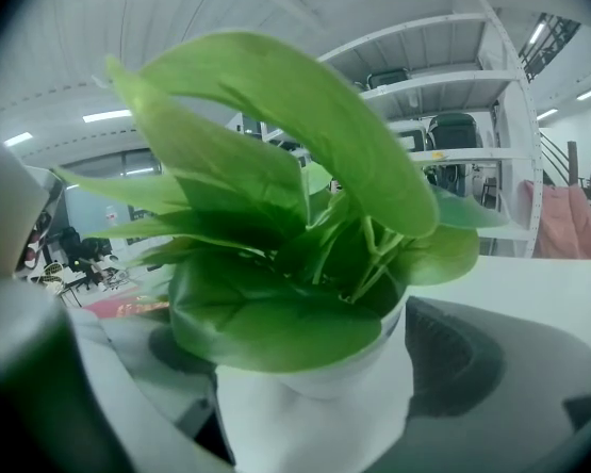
**Question:** Hey, which is nearer the camera, the spot at pixel 227,113 or the spot at pixel 417,157?
**Answer:** spot at pixel 417,157

**Question:** The spot at pixel 405,100 further away than the spot at pixel 391,115?
**Answer:** No.

**Question:** What's the z-distance of the spot at pixel 346,77 from the camera? Use mm.
**Answer:** 917

**Question:** The spot at pixel 406,101 and the spot at pixel 445,126: which one is nearer to the camera?
**Answer:** spot at pixel 445,126

